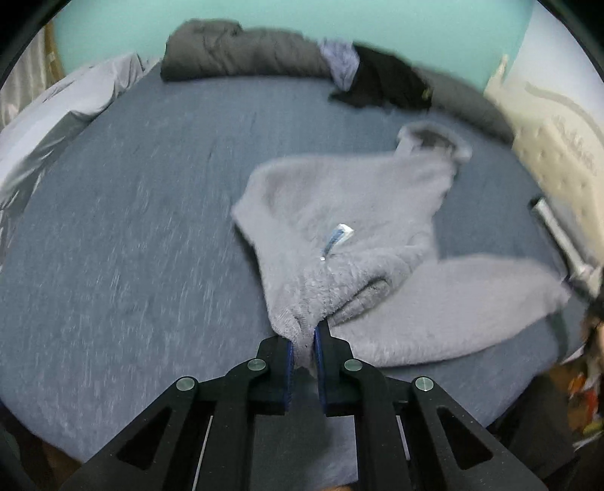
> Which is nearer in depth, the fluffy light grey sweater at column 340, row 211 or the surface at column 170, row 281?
the surface at column 170, row 281
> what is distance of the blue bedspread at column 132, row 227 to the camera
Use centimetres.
approximately 28.9 centimetres
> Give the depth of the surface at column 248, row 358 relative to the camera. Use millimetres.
approximately 234 millimetres
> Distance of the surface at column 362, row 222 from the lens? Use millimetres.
approximately 339 millimetres
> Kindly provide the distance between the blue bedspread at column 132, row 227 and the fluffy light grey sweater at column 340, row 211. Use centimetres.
approximately 32.5 centimetres
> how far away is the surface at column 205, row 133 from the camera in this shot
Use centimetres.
approximately 43.7 centimetres
